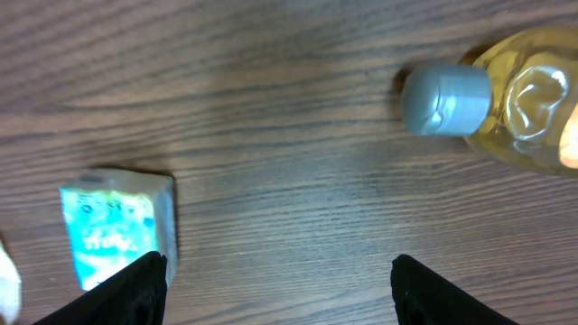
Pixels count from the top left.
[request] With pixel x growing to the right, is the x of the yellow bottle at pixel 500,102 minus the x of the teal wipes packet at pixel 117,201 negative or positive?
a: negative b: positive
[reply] b
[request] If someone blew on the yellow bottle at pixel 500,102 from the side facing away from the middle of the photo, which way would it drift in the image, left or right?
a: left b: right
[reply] a
